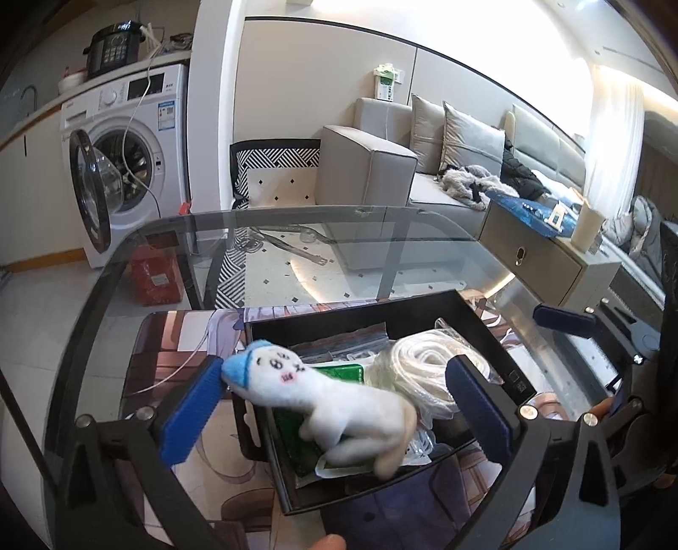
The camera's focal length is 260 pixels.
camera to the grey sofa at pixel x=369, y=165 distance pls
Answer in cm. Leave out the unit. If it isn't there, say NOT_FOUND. 80.5
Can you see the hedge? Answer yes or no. No
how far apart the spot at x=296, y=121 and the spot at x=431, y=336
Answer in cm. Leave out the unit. 148.9
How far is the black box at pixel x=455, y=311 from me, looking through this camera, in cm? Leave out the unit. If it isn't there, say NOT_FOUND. 20.9
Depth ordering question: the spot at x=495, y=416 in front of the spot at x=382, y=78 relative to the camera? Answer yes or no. Yes
